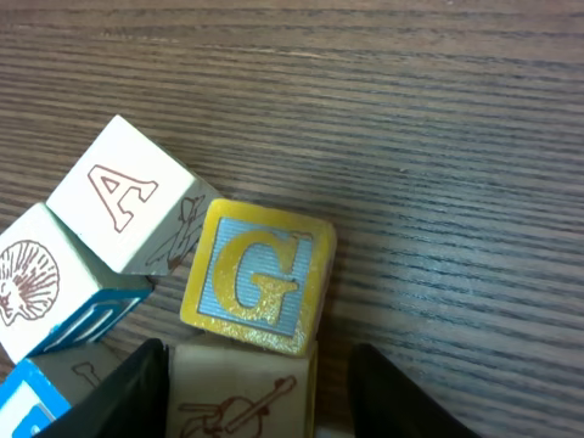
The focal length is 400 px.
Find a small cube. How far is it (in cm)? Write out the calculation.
Location: (130, 200)
Endpoints: (96, 252), (172, 157)
Apparent span = √((172 − 96)² + (252 − 157)²) = 122 px
Physical span ≈ 3.0 cm
Depth = focal length × physical span ÷ apparent span = 400 × 3.0 ÷ 122 = 9.8 cm
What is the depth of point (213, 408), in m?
0.080
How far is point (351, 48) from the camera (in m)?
0.126
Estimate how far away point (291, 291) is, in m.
0.086
